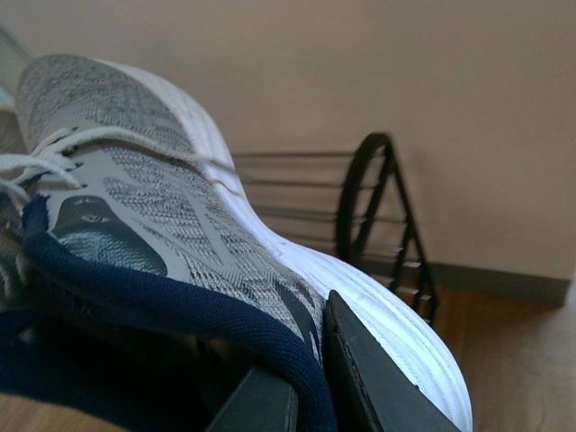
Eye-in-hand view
[request] Looking at this photo, is the spot at (x=382, y=370) or the spot at (x=111, y=137) farther from where the picture was taken?
[reply] the spot at (x=111, y=137)
[request] The spot at (x=247, y=283) nearer to the lens than the spot at (x=161, y=199)?
[reply] yes
[request] Between the spot at (x=200, y=240) and the spot at (x=72, y=178), how far is it?
[reply] 4.0 cm
